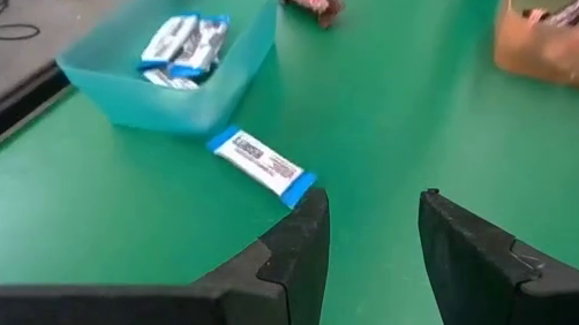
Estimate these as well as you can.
I need to move sideways to line up with the white-and-blue packet at 261,161, and the move is 7.5 centimetres left.
I need to move sideways to line up with the teal container at 172,46, and the move is 18.0 centimetres left.
The forward offset of the white-and-blue packet at 261,161 from the gripper's fingertips along the tool axis is 17.8 centimetres.
